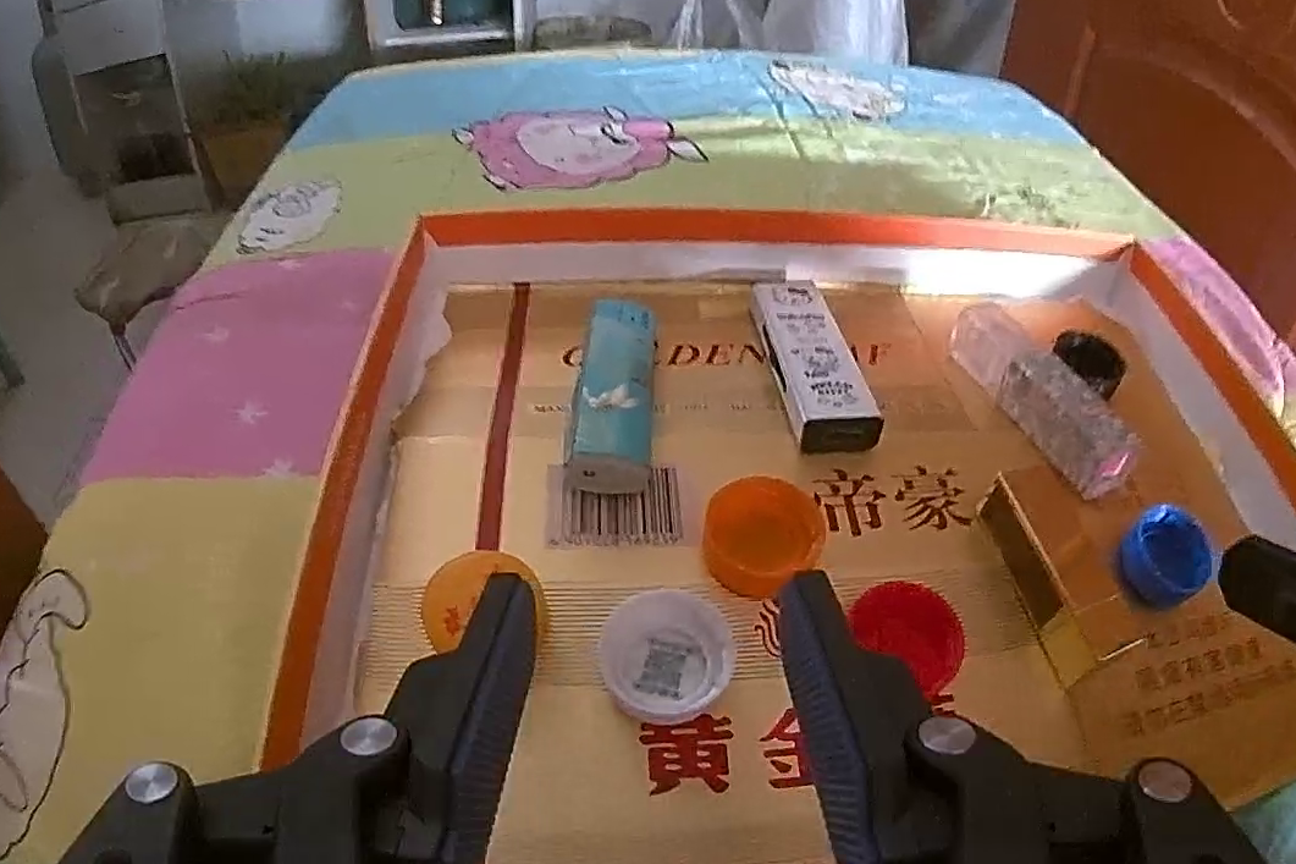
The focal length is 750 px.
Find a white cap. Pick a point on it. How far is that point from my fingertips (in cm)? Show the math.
Where the fingertips would meet: at (662, 595), depth ≈ 13.1 cm
White cap: at (667, 655), depth ≈ 16.3 cm
Ahead = object depth − fingertip depth = 16.3 − 13.1 = 3.2 cm
Right of the fingertips ≈ 0.1 cm
Down from the fingertips ≈ 2.3 cm
Distance = √(ahead² + right² + down²) = √(3.2² + 0.1² + 2.3²) = 3.9 cm
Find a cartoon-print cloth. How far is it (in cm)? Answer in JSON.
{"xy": [137, 650], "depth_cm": 15.7}
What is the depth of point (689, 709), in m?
0.154
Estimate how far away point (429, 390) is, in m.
0.232
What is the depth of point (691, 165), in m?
0.365
